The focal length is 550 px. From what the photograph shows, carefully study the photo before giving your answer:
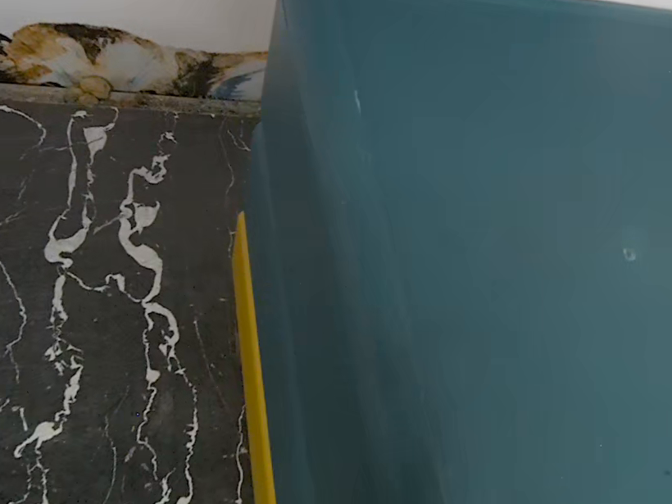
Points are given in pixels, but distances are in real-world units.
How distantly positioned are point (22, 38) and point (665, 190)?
1.260ft

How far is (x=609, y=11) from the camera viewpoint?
7.92 inches

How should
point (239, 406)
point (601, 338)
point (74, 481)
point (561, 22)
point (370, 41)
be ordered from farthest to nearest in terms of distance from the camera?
point (239, 406) → point (74, 481) → point (561, 22) → point (370, 41) → point (601, 338)

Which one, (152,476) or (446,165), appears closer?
(446,165)

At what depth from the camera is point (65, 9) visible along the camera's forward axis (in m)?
0.356

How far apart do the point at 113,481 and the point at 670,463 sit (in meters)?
0.270

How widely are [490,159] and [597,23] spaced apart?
0.283ft

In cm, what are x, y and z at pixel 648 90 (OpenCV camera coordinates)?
(11.5, -5.6, 18.9)

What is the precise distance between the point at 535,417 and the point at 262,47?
13.23 inches

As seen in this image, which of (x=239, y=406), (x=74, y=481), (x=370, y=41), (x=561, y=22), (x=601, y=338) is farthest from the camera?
(x=239, y=406)

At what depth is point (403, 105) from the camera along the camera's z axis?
0.519 feet

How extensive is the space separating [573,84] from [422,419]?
0.123m

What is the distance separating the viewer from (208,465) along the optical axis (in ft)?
1.041

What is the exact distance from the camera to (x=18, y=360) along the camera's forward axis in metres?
0.318

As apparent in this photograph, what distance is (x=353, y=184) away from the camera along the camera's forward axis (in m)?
0.144

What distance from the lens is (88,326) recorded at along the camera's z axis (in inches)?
13.09

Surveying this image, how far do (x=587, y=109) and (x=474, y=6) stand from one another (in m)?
0.051

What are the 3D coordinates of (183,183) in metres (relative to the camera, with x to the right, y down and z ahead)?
(-0.099, -0.043, 0.380)

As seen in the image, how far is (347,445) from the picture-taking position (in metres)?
0.139

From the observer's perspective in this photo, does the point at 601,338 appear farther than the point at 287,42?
No

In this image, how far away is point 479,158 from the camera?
6.16 inches

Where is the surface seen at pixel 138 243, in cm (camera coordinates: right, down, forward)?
(-12.0, -0.5, 35.8)

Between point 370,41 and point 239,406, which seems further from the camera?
point 239,406
